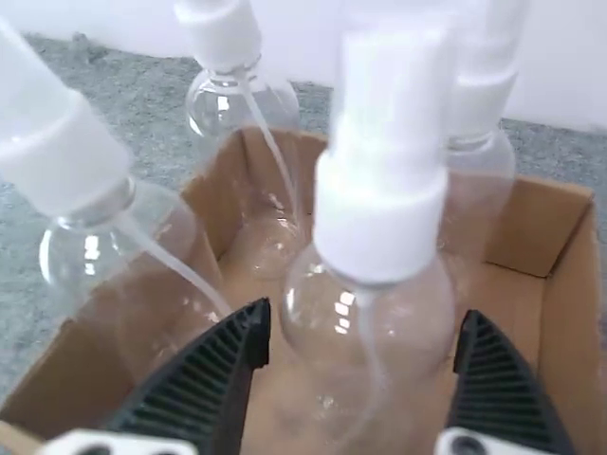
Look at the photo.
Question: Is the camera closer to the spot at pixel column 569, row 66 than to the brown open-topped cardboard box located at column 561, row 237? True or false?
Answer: false

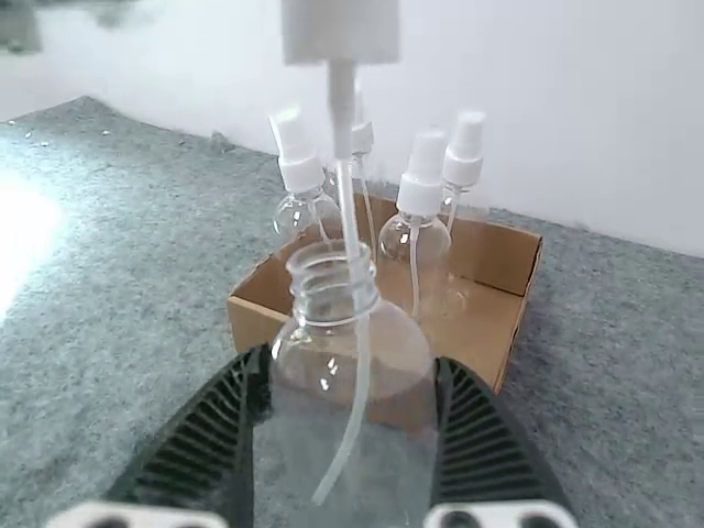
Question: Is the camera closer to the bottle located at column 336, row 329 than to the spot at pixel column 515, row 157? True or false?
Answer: true

